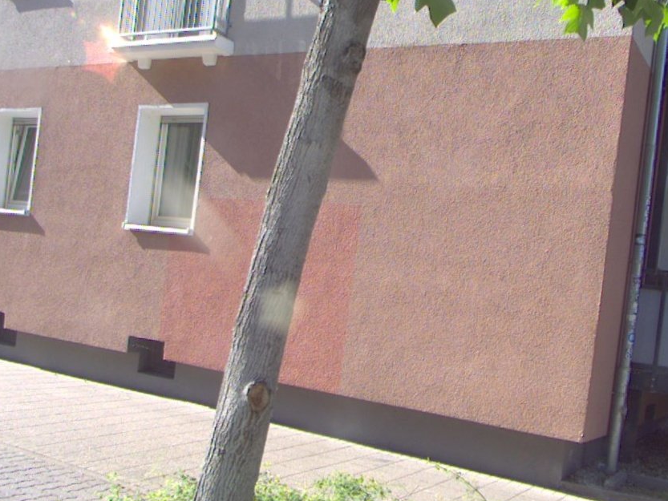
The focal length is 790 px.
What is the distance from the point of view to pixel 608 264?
646 cm

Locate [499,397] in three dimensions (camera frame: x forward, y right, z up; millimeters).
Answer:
(6755, 1446, -1233)

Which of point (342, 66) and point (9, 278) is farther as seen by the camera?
point (9, 278)

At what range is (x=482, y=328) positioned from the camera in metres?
6.92

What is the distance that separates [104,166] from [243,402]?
3356 millimetres

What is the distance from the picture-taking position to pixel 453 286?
712 cm

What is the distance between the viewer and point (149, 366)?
948 cm

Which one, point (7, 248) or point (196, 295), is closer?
point (196, 295)

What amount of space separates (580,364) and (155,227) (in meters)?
5.50

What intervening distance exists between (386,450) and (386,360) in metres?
0.86

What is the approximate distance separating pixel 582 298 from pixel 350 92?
4.72m

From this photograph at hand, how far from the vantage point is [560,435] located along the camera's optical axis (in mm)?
6429

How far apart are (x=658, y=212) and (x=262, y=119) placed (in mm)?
4134

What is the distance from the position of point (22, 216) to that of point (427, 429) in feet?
20.3

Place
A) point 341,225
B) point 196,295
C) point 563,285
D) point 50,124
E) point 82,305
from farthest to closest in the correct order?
1. point 50,124
2. point 82,305
3. point 196,295
4. point 341,225
5. point 563,285

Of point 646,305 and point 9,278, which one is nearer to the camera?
point 646,305

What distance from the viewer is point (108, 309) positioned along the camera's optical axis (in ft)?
31.1

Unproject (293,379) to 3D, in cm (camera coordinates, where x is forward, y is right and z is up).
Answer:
(796, -40, -126)

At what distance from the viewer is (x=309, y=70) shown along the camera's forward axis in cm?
237

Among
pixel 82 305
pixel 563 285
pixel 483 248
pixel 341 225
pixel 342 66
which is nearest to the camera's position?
pixel 342 66

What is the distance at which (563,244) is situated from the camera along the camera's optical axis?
6632 millimetres

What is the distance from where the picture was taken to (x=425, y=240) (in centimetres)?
734

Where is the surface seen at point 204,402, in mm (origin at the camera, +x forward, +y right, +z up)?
(8814, -1438, -1633)
